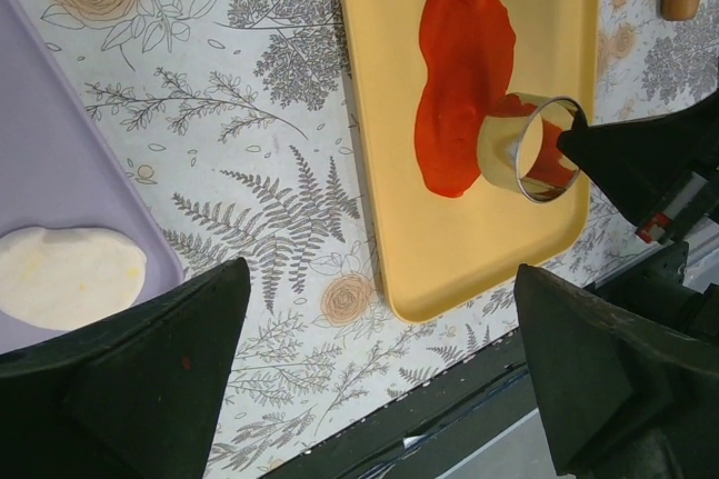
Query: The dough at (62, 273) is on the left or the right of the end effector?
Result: Left.
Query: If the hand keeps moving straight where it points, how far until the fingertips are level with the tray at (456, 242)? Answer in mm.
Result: 148 millimeters.
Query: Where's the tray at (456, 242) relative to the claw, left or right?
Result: Right.
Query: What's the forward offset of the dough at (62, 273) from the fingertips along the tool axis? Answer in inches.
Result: 1.9 inches.
